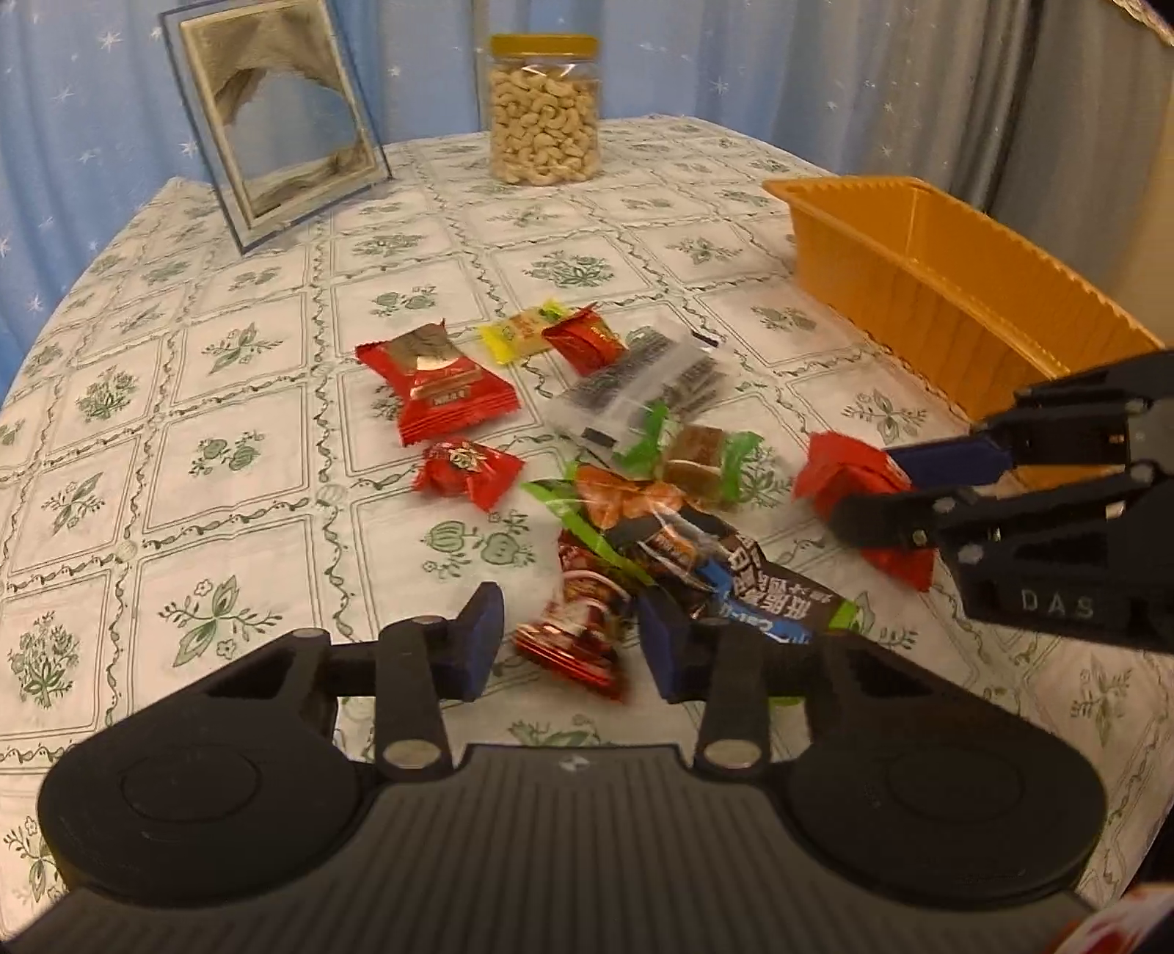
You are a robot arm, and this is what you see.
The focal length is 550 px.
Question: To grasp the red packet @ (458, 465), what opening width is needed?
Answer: around 1.9 centimetres

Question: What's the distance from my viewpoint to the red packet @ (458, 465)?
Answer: around 18.8 centimetres

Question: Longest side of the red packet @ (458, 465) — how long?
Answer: around 3.2 centimetres

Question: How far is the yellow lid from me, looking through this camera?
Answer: around 35.3 centimetres

